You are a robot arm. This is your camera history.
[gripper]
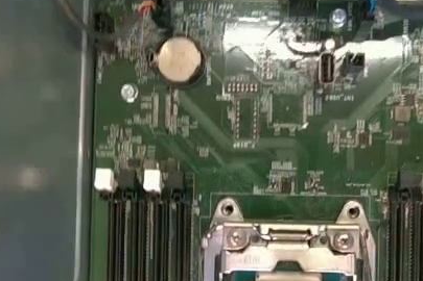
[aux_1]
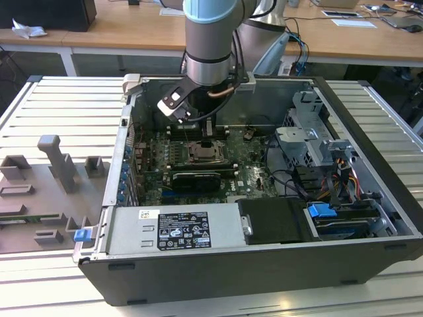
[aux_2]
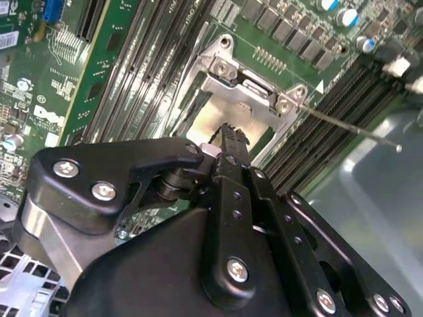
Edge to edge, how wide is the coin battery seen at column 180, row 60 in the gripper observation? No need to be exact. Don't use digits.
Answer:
Two centimetres.
